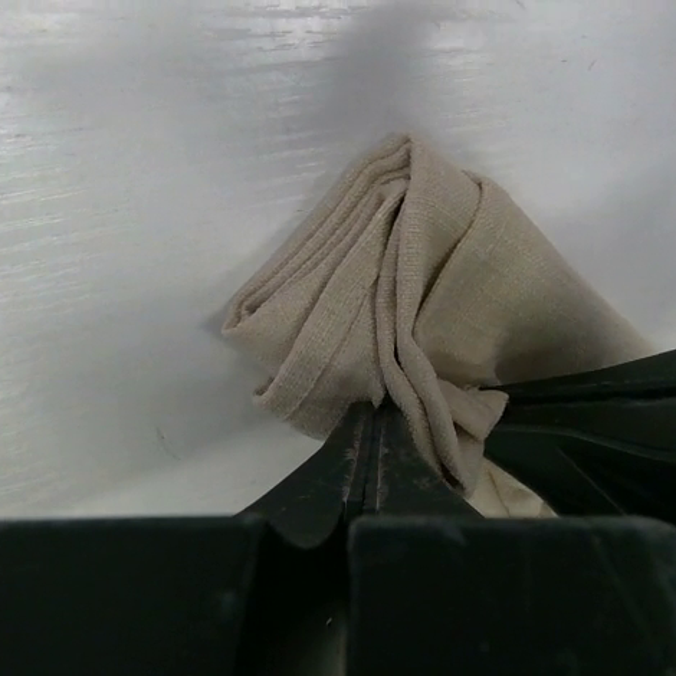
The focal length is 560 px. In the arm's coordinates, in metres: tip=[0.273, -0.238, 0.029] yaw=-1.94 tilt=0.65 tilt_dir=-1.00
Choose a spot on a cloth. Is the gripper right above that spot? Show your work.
Cloth: at (414, 291)
Where the gripper would land: (352, 388)
Gap right in the picture ≈ 0.010 m
Gap up in the picture ≈ 0.033 m
Picture right, in the arm's axes = (cos(yaw), sin(yaw)) = (cos(-1.94), sin(-1.94)) = (-0.361, -0.933)
Picture up, in the arm's axes = (-sin(yaw), cos(yaw)) = (0.933, -0.361)
Move = gap right · picture right + gap up · picture up = 0.010 · (-0.361, -0.933) + 0.033 · (0.933, -0.361) = (0.027, -0.021) m
Goal = tip + move = (0.273, -0.238) + (0.027, -0.021) = (0.300, -0.259) m
Distance to move = √(0.027² + (-0.021)²) = 0.034 m
Lined up (within 0.02 m)? 0.034 ≥ 0.02, so no
